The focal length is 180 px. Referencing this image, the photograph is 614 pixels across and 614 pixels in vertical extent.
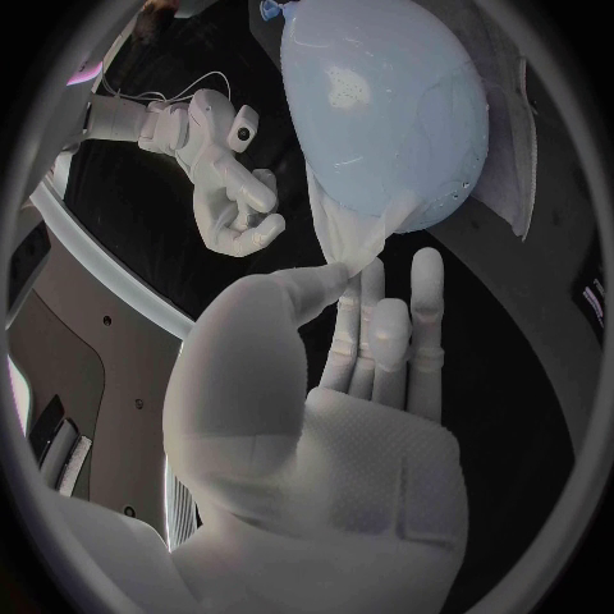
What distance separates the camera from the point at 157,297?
3.735 feet

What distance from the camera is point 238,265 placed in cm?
117.7

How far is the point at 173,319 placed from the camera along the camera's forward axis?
1.205m

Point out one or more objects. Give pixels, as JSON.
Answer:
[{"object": "sheet mask", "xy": [343, 233]}]

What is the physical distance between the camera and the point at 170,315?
3.922 feet

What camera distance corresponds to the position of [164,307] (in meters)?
1.164

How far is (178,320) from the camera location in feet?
4.069
